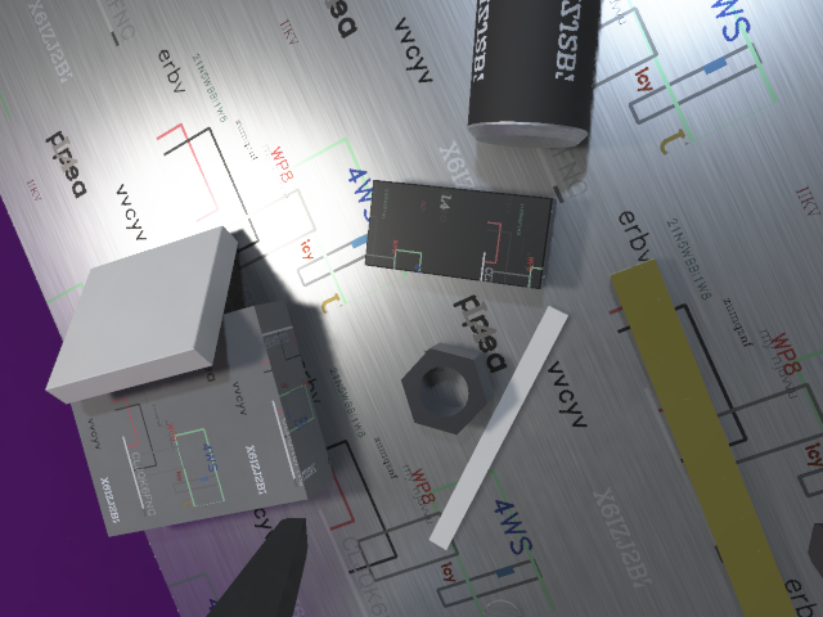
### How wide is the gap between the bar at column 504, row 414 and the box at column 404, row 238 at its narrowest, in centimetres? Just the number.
0.9

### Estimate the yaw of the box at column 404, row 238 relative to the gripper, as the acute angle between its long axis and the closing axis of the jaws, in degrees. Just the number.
7

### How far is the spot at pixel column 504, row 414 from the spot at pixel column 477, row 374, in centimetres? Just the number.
3.0

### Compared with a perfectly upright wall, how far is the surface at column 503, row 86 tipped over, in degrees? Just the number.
73

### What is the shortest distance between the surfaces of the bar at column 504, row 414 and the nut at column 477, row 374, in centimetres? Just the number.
0.4

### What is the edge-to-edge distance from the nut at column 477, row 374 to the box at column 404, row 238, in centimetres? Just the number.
3.6

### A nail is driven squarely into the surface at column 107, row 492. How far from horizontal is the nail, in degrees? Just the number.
90

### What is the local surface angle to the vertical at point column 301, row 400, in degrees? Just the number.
0

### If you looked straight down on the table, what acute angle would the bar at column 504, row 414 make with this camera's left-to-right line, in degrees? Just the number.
65

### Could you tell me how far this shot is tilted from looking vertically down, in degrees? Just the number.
18

